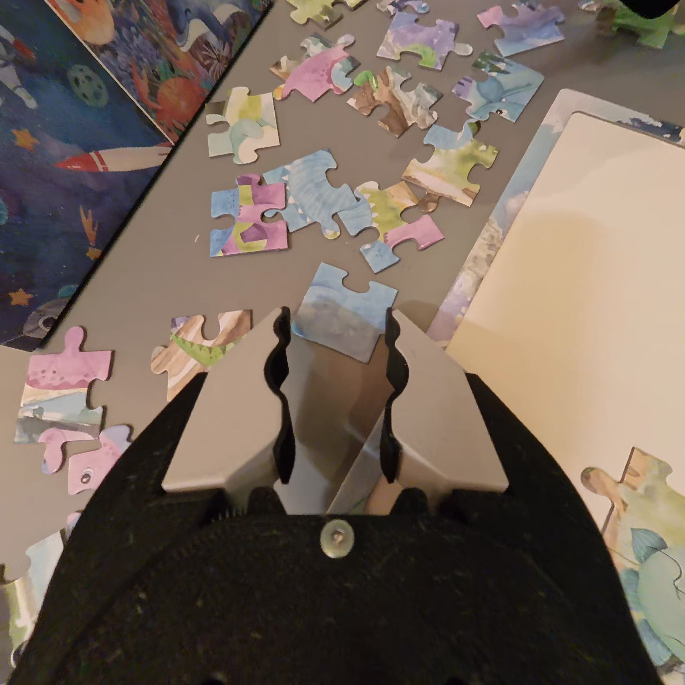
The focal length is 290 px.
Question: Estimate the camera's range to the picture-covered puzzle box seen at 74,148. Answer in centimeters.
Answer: That's 14.9 cm.

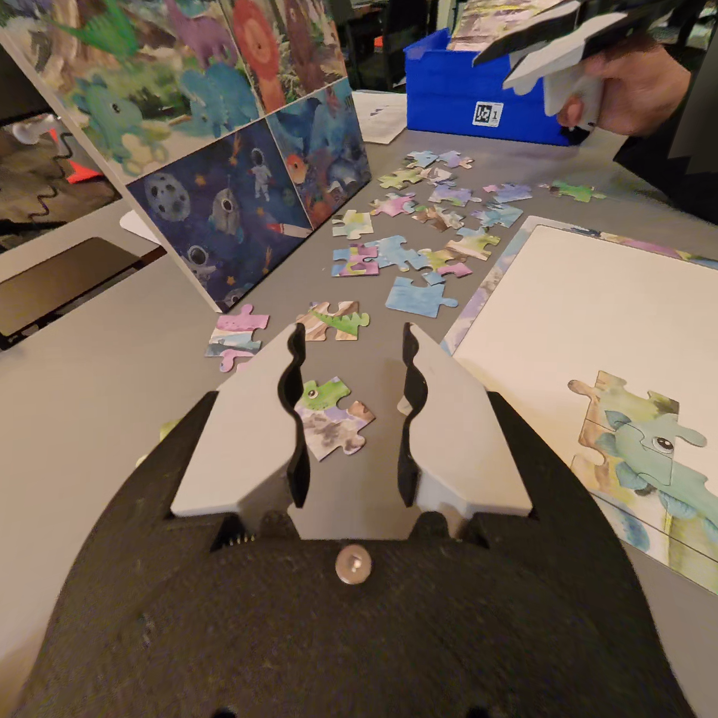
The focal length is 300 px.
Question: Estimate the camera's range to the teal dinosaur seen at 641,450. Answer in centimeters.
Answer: That's 18.4 cm.

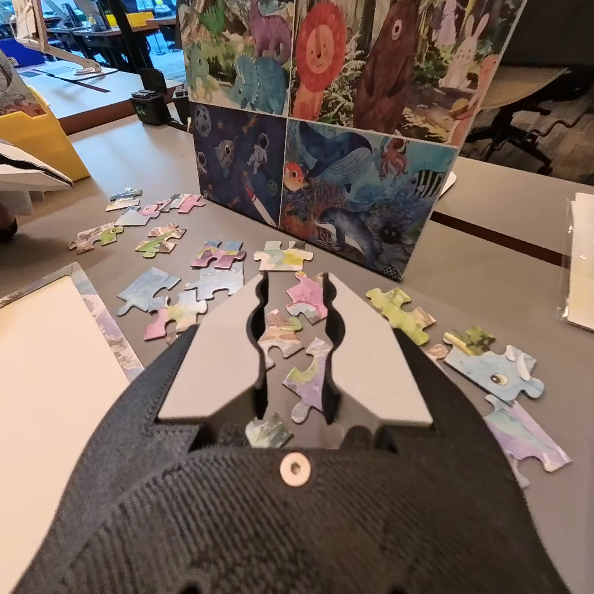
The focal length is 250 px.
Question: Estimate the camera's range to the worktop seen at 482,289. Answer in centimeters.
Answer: That's 22.5 cm.

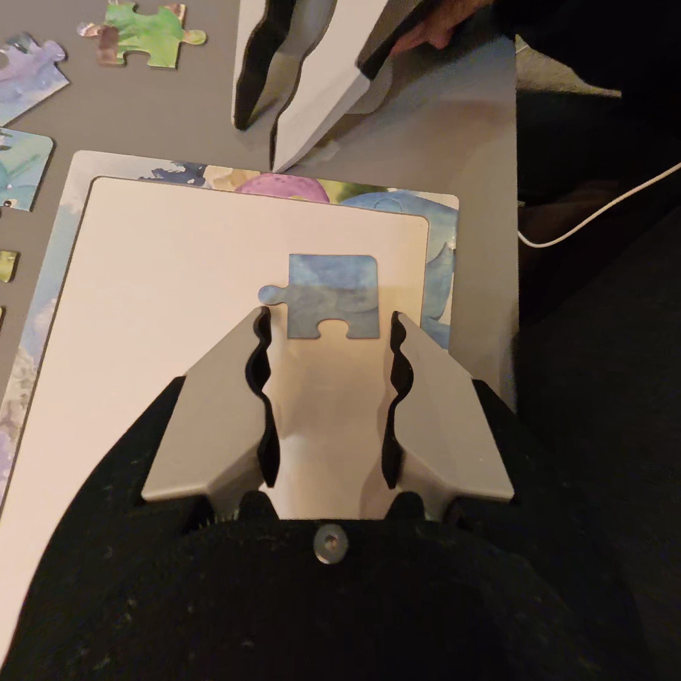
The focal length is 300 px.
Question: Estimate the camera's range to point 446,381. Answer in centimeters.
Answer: That's 9.2 cm.

